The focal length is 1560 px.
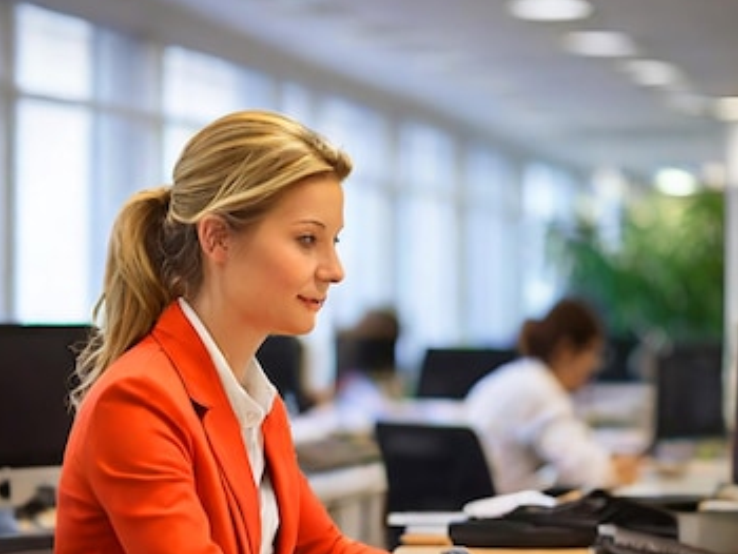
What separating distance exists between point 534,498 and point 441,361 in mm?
3788

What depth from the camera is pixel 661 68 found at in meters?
9.42

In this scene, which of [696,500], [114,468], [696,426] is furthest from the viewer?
[696,426]

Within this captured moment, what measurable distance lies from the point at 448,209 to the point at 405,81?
2.45m

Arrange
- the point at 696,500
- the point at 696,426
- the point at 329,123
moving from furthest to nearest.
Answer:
1. the point at 329,123
2. the point at 696,426
3. the point at 696,500

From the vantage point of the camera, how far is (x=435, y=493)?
490cm

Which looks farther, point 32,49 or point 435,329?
point 435,329

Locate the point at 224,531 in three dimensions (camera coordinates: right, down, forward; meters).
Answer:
(-0.20, 0.35, 2.14)

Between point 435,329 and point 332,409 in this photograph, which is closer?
point 332,409

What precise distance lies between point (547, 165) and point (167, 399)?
46.3 feet

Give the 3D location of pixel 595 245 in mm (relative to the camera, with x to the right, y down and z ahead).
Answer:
(1926, -267, 13377)

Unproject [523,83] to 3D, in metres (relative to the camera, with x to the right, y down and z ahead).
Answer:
(1.02, -1.28, 10.39)

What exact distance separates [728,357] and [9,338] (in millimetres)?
6730

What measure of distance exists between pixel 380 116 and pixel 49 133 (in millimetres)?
4578

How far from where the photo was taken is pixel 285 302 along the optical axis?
2.23 m

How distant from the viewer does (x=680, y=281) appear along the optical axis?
12.1m

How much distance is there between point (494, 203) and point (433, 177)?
6.17 ft

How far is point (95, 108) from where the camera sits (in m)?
7.47

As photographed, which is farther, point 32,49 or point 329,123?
point 329,123

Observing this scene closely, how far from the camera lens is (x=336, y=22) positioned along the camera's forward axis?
8.16 metres

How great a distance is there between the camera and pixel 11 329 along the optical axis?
156 inches

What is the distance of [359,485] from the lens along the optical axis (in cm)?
602

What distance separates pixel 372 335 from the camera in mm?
8022
